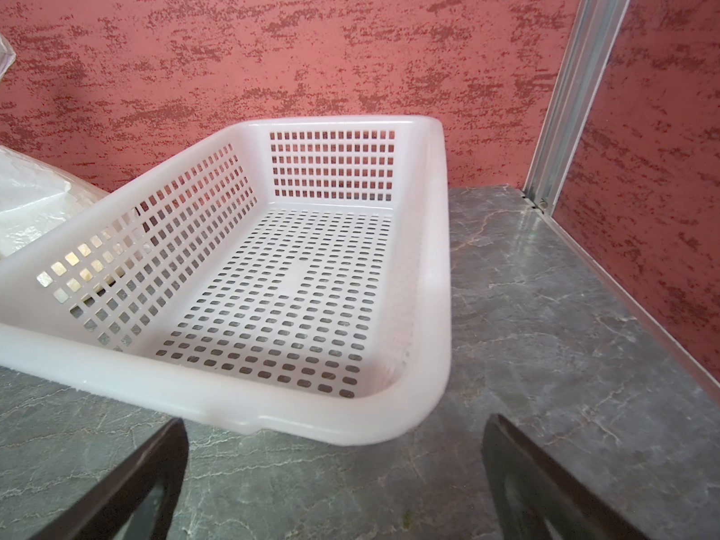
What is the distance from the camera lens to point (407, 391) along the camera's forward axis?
0.355 ft

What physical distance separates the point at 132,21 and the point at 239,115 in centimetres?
14.8

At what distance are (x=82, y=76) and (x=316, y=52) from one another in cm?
31.2

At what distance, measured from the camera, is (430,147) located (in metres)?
0.26

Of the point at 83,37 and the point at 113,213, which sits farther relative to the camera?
the point at 83,37

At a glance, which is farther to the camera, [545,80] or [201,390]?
[545,80]

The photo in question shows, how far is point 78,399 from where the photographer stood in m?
0.22

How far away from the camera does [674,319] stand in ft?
0.99

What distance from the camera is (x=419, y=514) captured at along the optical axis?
168mm

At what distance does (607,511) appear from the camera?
0.218ft

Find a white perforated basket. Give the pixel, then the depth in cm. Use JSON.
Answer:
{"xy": [231, 401], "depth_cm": 10.8}

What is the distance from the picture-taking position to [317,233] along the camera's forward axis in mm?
355

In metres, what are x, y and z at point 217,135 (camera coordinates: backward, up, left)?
(-0.317, 0.139, 0.158)

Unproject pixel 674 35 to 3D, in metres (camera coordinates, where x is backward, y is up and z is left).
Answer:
(-0.290, 0.191, -0.273)

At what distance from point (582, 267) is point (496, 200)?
13.9 cm

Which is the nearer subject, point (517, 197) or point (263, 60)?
point (263, 60)

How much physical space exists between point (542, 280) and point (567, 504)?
0.26 meters

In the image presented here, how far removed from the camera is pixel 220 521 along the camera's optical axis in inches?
6.46
